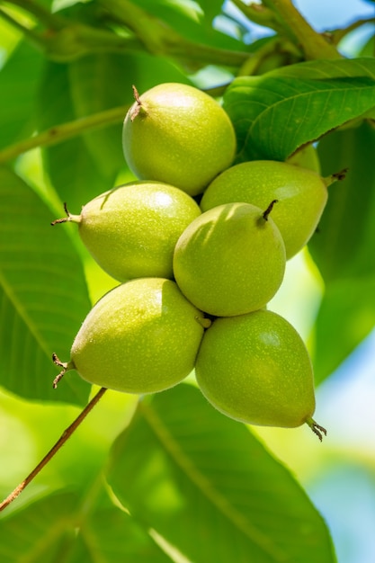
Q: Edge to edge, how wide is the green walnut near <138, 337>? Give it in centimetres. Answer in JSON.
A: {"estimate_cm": 3.8}
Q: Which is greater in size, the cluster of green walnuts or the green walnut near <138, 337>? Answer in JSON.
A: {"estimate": "cluster of green walnuts"}
